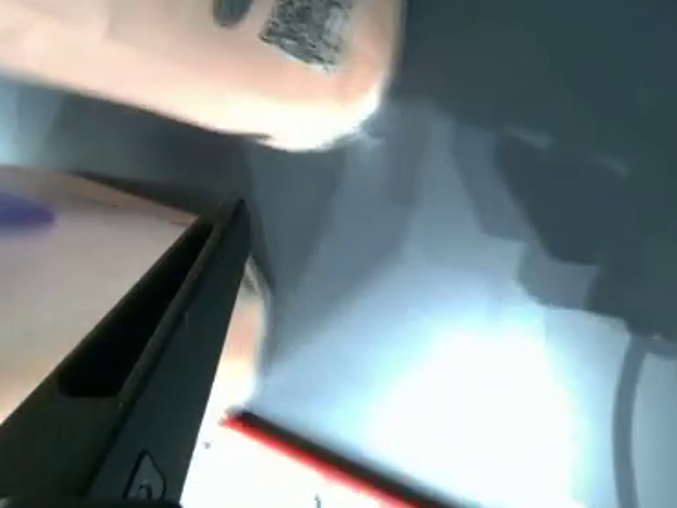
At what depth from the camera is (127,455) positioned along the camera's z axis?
0.273ft

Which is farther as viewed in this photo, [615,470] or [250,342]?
[250,342]

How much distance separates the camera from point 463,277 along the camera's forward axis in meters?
0.205

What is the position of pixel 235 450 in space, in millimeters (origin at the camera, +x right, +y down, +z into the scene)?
(-41, 79, 254)

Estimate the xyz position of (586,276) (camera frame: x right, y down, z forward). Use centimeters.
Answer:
(7.8, 0.7, 18.6)

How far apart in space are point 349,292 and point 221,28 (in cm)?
10.6

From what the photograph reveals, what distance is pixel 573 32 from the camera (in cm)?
18.5

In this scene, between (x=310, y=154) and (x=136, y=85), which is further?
(x=310, y=154)

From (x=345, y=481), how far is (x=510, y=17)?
17.9cm

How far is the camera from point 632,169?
0.584ft

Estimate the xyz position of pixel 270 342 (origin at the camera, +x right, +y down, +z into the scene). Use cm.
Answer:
(-2.7, 3.5, 24.8)

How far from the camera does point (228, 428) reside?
0.841 feet

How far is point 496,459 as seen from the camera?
0.667 feet

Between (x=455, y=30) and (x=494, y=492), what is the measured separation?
0.522 ft

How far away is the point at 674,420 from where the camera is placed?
17.4cm

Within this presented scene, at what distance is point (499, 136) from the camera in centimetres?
19.7

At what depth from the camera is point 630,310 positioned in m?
0.180

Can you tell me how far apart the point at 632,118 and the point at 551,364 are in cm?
8.3

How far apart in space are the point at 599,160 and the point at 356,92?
0.277 feet

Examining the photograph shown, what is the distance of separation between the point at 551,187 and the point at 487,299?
43 millimetres

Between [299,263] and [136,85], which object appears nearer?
[136,85]
